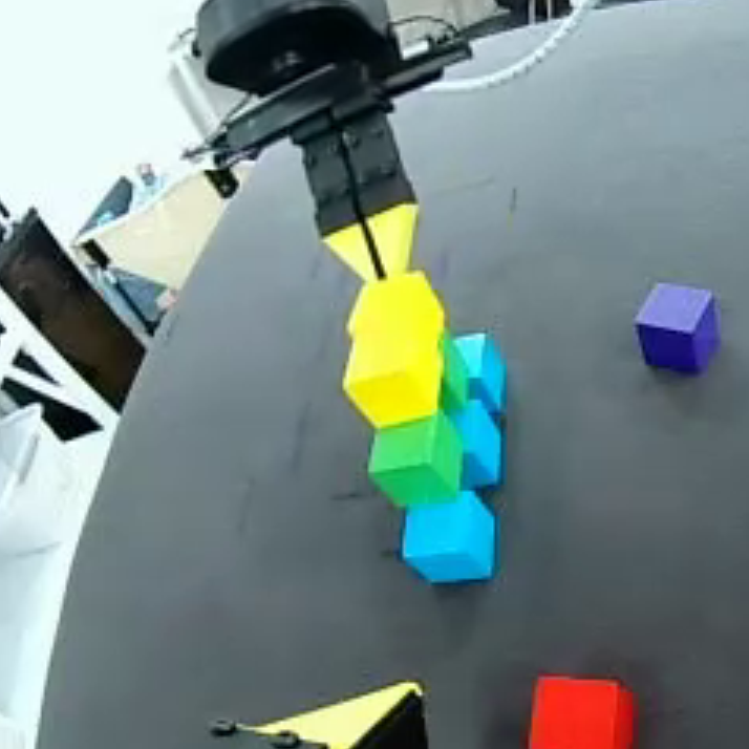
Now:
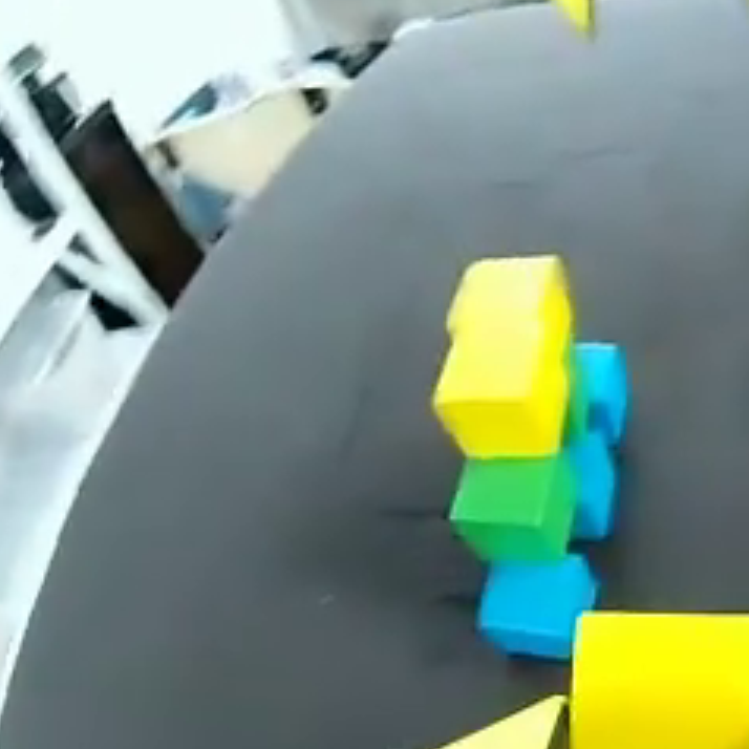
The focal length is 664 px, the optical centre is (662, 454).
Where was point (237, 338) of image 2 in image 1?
[191, 395]
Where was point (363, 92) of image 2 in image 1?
[264, 169]
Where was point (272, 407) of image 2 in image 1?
[228, 443]
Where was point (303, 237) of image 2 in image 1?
[233, 303]
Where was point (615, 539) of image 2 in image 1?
[506, 485]
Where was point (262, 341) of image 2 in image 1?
[212, 393]
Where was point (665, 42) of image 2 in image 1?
[519, 77]
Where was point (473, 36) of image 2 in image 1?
hidden
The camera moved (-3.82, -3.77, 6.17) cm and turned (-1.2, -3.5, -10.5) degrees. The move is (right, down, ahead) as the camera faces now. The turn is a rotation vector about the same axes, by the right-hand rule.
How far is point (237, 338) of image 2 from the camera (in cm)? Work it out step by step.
In image 1: (191, 395)
Lens distortion: too large to triangulate
Estimated depth: about 34.7 cm
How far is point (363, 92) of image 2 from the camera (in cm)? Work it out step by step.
In image 1: (264, 169)
Lens distortion: too large to triangulate
Estimated depth: about 53.8 cm
